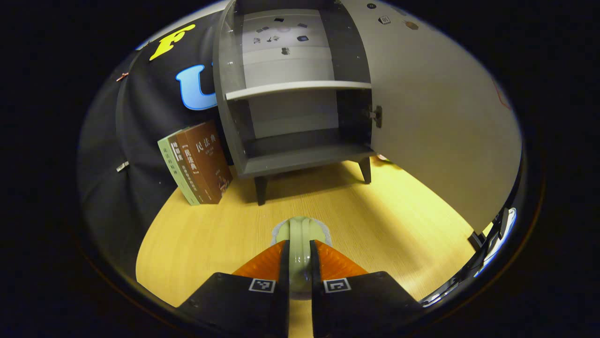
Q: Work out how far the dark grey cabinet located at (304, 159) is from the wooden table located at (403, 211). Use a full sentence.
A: In the real scene, the dark grey cabinet located at (304, 159) and the wooden table located at (403, 211) are separated by 31.1 centimetres, point to point.
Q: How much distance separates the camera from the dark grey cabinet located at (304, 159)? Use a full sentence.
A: The depth of the dark grey cabinet located at (304, 159) is 36.1 centimetres.
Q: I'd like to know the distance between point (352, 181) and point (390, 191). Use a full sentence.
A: The real-world distance between point (352, 181) and point (390, 191) is approximately 12.9 centimetres.
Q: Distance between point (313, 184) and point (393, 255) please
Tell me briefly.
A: The estimated distance from point (393, 255) to point (313, 184) is 33.5 centimetres.
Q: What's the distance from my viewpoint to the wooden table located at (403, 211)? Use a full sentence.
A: The wooden table located at (403, 211) is at a depth of 31.8 centimetres.
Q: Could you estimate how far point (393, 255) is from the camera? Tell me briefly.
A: The depth at point (393, 255) is 21.8 centimetres.
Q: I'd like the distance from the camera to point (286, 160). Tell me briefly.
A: Point (286, 160) is at a depth of 36.7 centimetres.
